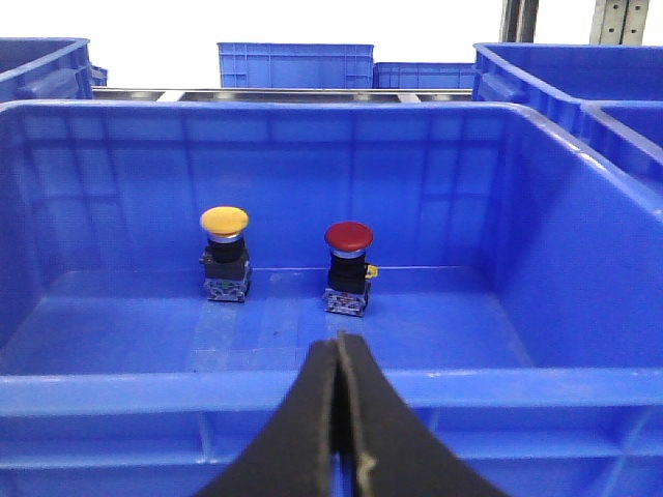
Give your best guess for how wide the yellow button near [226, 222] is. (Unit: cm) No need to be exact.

~4 centimeters

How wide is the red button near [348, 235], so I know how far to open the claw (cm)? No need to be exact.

~4 centimeters

